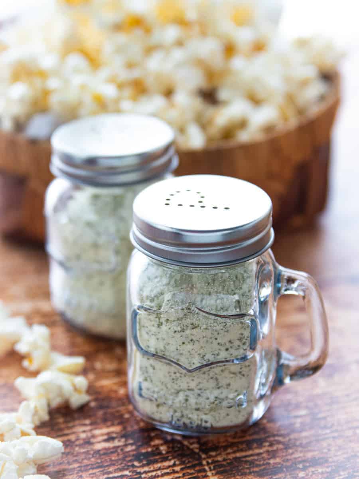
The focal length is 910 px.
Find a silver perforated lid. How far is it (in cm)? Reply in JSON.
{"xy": [203, 220], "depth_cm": 29.8}
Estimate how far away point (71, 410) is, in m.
0.341
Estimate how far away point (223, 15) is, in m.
0.464
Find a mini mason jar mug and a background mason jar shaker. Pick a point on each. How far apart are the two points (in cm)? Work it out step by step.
Mini mason jar mug: pixel (210, 307), depth ≈ 30.3 cm
Background mason jar shaker: pixel (98, 211), depth ≈ 35.9 cm
Difference in the image plane ≈ 5.4 cm
Depth difference = 35.9 - 30.3 = 5.6 cm
Total distance = √(difference in the image plane² + depth difference²) = √(5.4² + 5.6²) = 7.8 cm
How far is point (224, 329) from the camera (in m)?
0.306
